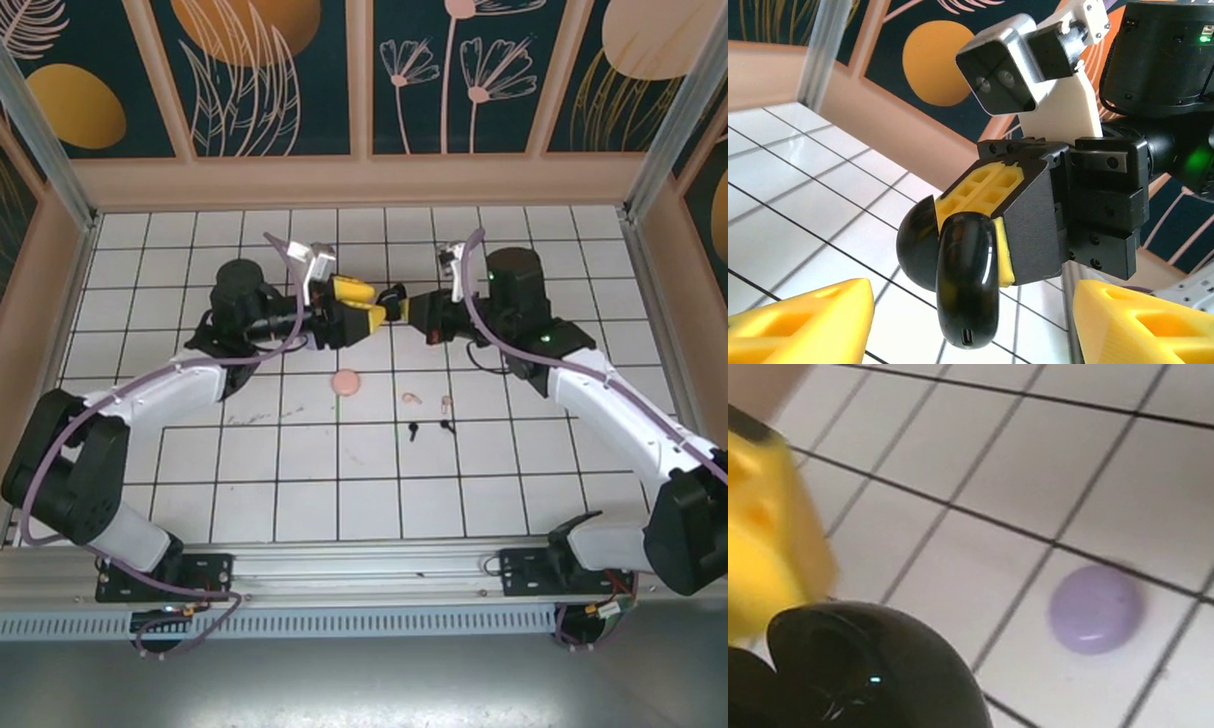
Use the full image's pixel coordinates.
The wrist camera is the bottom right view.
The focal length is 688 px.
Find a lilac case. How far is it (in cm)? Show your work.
Location: (1094, 607)
Endpoints: (1061, 644), (1128, 578)
Size in pixels = sqrt((1128 - 1061)^2 + (644 - 578)^2) = 94 px
True size ≈ 4.9 cm
Depth = focal length * true size / size in pixels = 688 * 4.9 / 94 = 35.9 cm
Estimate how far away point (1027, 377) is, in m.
0.511
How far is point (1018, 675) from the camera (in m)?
0.385
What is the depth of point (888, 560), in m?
0.495
